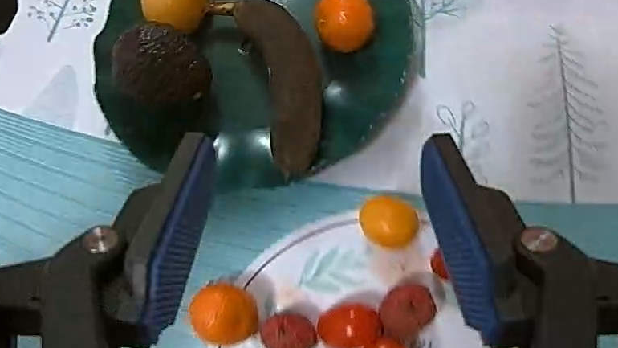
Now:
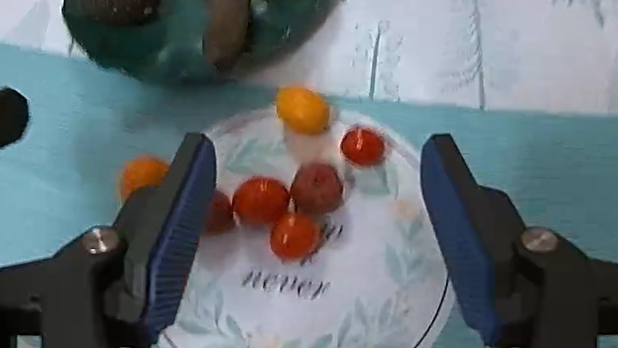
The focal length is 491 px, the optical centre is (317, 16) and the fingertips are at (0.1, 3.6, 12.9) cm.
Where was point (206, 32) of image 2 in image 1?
[272, 126]
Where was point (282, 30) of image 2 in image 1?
[360, 124]
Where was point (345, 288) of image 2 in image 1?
out of view
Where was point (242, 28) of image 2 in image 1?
[315, 123]
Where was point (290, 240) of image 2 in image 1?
out of view
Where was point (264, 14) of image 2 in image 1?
[336, 101]
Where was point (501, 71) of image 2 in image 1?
[590, 156]
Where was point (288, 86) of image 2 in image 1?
[368, 188]
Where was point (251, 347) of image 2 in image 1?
out of view
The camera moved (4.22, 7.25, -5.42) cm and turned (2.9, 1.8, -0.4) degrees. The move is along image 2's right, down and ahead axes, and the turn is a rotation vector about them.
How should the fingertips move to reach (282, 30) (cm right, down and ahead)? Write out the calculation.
In image 1: (360, 124)
Lens distortion: small
Corrected for the turn = (360, 124) rotated by (-2.9, -1.8, 0.4) degrees = (344, 150)
Shift in y = 150 − 30 = 120 px
Pixels from centre = 150 − 16 = 134 px
Depth = (focal length × move down − pixels from centre × move ahead) / shift = (491 × 7.25 − 134 × (-5.42)) / 120 = (3559.75 − (-726.28)) / 120 = 4286.03 / 120 = 35.7 cm
Right of the camera = (x − centre x) × depth / focal length = (282 − 317) × 35.7 / 491 = -2.5 cm
Down from the camera = (y − centre y) × depth / focal length = (30 − 16) × 35.7 / 491 = 1.0 cm
From the fingertips = (right, down, depth) − fingertips = (-2.5, 1.0, 35.7) − (0.1, 3.6, 12.9) = (-2.6, -2.6, 22.8) cm
Would the fingertips close on that exact spot? no
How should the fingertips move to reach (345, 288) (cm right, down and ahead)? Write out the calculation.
In image 1: out of view, so can't triangulate
Estimated depth ≈ 25.5 cm
Right of the camera ≈ 1.6 cm
Down from the camera ≈ 15.9 cm
From the fingertips = (right, down, depth) − fingertips = (1.6, 15.9, 25.5) − (0.1, 3.6, 12.9) = (1.5, 12.3, 12.6) cm
Would the fingertips close on that exact spot? no
